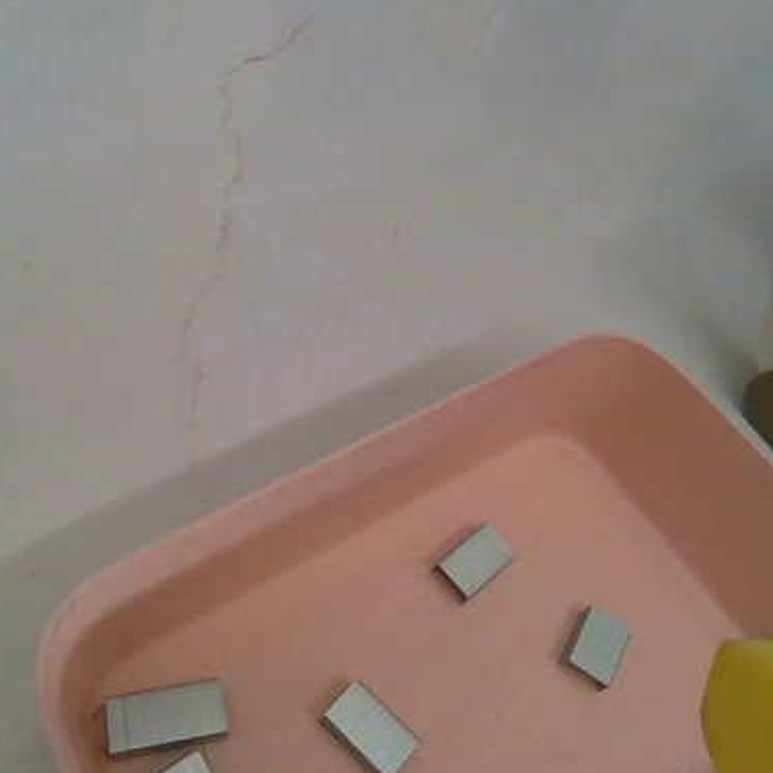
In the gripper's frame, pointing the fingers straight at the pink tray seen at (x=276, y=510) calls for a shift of 1.1 centimetres to the left and 3.4 centimetres down.
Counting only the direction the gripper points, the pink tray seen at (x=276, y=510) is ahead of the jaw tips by 8.5 centimetres.
